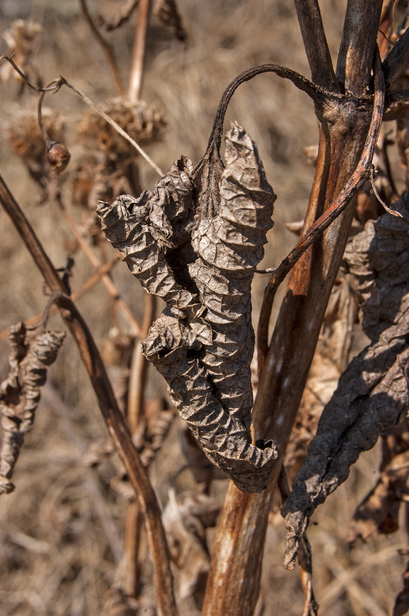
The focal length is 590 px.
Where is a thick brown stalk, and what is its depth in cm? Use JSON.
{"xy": [297, 332], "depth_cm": 16.8}
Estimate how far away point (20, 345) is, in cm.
19.4
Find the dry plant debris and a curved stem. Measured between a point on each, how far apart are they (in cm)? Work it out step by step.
Dry plant debris: at (203, 293), depth ≈ 14.2 cm
Curved stem: at (323, 219), depth ≈ 14.4 cm
Offset across the image ≈ 3.5 cm
Depth offset = 14.4 − 14.2 = 0.2 cm
Distance = √(offset across the image² + depth offset²) = √(3.5² + 0.2²) = 3.5 cm
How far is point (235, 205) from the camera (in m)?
0.128
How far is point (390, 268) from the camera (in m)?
0.183
